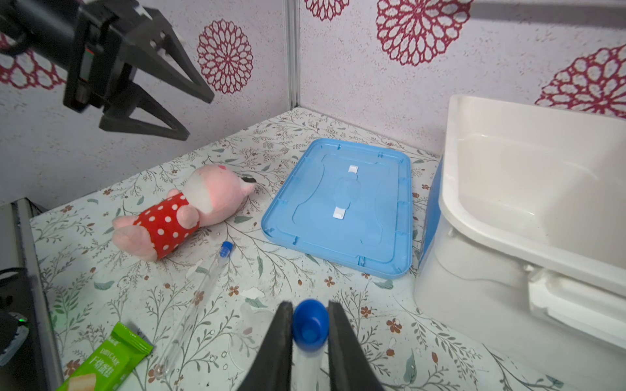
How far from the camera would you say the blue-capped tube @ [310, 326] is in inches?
3.3 in
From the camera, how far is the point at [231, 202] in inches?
13.9 in
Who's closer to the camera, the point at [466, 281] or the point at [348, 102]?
the point at [466, 281]
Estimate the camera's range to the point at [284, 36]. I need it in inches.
28.3 in
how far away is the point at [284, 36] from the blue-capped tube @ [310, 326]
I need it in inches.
32.6 in
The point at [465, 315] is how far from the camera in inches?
9.3 in
